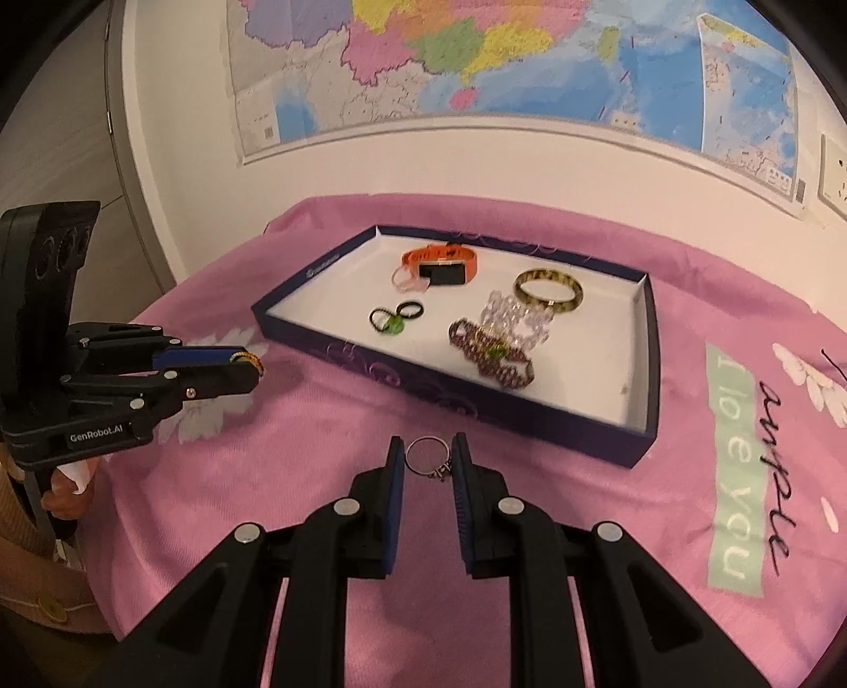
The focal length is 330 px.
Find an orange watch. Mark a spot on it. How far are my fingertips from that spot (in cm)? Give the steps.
Where the fingertips would meet: pixel (428, 455), depth ≈ 12.9 cm
Orange watch: pixel (442, 263), depth ≈ 27.4 cm
Forward = object depth - fingertip depth = 27.4 - 12.9 = 14.5 cm
Right of the fingertips ≈ 1.4 cm
Down from the fingertips ≈ -12.6 cm
Distance = √(forward² + right² + down²) = √(14.5² + 1.4² + (-12.6)²) = 19.3 cm
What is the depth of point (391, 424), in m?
0.186
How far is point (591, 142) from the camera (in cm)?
25.6
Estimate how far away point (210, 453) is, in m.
0.176
